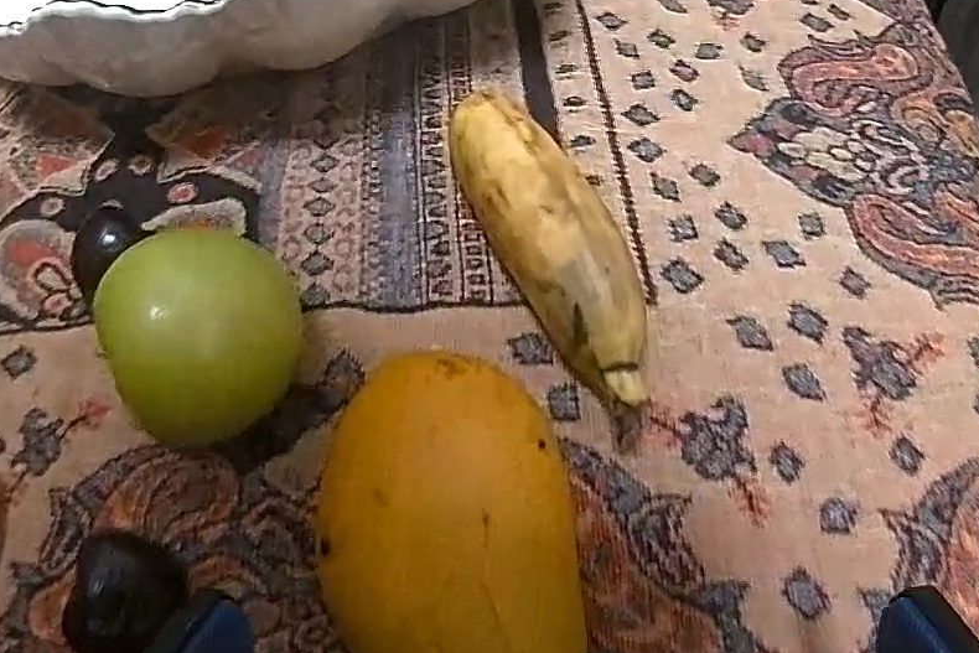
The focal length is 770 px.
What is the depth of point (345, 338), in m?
0.180
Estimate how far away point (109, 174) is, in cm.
20.5
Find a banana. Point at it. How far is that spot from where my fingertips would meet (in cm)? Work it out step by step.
Where the fingertips would meet: at (568, 580), depth ≈ 12.9 cm
Banana: at (553, 245), depth ≈ 16.3 cm
Ahead = object depth - fingertip depth = 16.3 - 12.9 = 3.4 cm
Right of the fingertips ≈ -0.3 cm
Down from the fingertips ≈ -6.3 cm
Total distance = √(ahead² + right² + down²) = √(3.4² + (-0.3)² + (-6.3)²) = 7.2 cm
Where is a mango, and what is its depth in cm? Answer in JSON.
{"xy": [456, 543], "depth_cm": 12.6}
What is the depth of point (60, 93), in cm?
22.3
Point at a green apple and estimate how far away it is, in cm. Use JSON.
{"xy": [196, 336], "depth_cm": 13.9}
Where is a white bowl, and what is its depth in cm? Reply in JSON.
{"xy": [156, 45], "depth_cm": 16.4}
